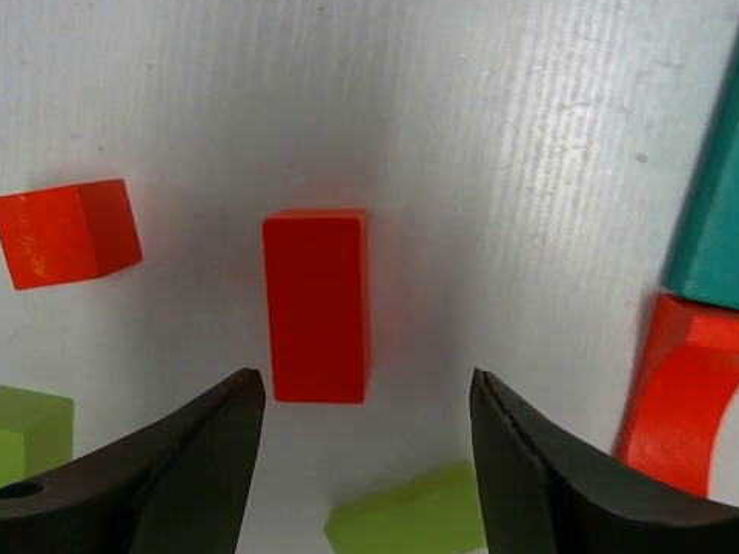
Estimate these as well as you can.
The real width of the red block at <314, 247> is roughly 25 millimeters.
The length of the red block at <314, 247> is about 50 millimeters.
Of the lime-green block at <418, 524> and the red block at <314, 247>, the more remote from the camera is the lime-green block.
